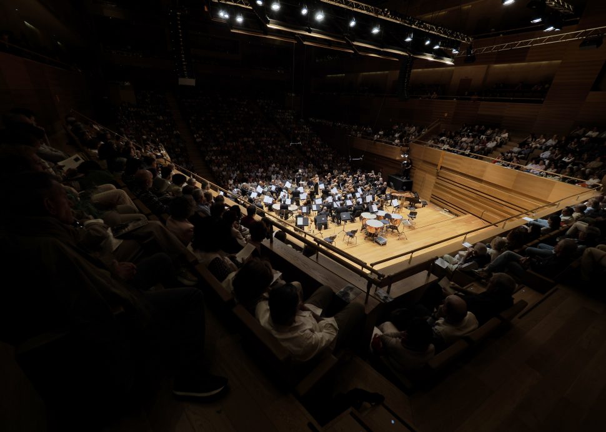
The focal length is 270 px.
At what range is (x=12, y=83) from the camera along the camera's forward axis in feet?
17.3

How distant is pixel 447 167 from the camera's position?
1146cm

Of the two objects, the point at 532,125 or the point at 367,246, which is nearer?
the point at 367,246

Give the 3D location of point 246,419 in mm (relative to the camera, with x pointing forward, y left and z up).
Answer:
(1456, 308, -1108)

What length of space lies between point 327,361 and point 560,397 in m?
1.95

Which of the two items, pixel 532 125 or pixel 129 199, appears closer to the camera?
pixel 129 199

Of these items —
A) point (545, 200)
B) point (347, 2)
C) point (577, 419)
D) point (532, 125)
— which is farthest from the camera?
point (532, 125)

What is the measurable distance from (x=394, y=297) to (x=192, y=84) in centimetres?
665

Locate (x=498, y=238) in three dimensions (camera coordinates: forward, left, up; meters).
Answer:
(3.88, -2.83, -0.33)

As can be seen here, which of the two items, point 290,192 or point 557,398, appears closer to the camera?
point 557,398

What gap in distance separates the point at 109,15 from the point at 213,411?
20.3 metres

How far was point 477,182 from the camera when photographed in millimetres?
10492

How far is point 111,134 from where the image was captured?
29.0 feet

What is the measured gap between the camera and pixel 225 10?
6926mm

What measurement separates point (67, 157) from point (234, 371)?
187 inches

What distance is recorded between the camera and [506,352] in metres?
2.45

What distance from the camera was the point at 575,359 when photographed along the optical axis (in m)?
2.43

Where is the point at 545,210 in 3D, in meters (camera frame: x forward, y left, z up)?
(7.05, -6.38, 0.13)

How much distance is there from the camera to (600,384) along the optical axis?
2.20 metres

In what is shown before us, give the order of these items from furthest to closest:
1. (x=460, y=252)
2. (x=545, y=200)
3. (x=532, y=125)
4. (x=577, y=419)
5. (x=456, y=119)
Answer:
(x=456, y=119), (x=532, y=125), (x=545, y=200), (x=460, y=252), (x=577, y=419)

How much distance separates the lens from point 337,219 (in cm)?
907

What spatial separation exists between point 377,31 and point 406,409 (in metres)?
9.04

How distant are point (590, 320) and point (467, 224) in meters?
7.56
